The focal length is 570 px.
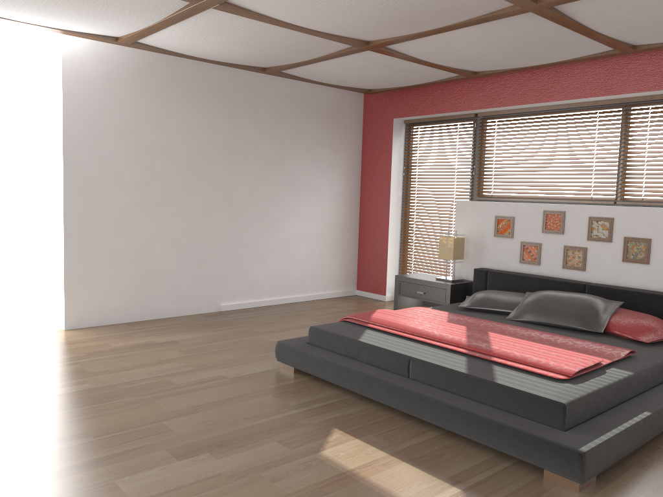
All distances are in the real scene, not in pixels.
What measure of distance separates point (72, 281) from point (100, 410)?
2060 millimetres

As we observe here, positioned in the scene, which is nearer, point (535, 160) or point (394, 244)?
point (535, 160)

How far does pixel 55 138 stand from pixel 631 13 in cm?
439

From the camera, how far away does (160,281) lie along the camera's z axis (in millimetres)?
5384

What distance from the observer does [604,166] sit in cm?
493

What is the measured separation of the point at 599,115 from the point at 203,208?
3721mm

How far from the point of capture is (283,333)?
4.99 metres

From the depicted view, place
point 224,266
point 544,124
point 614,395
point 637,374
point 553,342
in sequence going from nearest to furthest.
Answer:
point 614,395
point 637,374
point 553,342
point 544,124
point 224,266

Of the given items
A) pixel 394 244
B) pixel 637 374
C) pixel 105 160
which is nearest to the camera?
pixel 637 374

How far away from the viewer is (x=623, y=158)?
486cm

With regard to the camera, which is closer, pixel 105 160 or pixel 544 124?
pixel 105 160

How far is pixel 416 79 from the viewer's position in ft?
18.0

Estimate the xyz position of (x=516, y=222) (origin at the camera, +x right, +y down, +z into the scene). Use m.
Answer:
(1.71, -0.24, 5.28)

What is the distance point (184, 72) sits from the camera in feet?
17.5

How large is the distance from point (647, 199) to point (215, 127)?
12.8 feet

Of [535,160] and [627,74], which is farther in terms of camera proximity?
[535,160]

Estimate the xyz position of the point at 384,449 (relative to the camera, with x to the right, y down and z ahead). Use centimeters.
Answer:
(26, 97, 277)

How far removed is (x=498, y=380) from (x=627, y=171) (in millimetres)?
2814

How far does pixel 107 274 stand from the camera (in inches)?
199

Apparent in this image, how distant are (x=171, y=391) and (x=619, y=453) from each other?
7.98ft

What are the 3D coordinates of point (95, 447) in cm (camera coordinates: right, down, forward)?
(-110, 93, 268)

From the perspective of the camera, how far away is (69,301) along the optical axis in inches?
191

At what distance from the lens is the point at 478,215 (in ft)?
18.3
